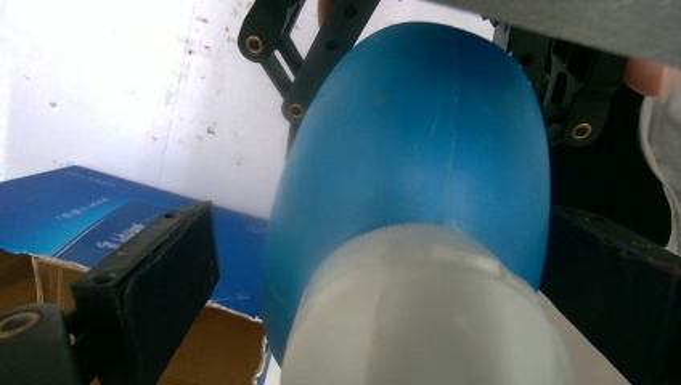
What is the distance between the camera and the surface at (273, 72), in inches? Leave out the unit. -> 3.7
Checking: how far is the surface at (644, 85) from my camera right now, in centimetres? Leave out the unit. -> 6.9
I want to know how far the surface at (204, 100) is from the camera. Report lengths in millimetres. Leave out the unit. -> 346
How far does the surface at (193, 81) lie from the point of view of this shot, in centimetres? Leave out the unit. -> 34.1
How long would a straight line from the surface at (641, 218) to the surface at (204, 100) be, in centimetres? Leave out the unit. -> 51.9
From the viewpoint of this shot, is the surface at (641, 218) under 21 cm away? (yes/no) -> No.
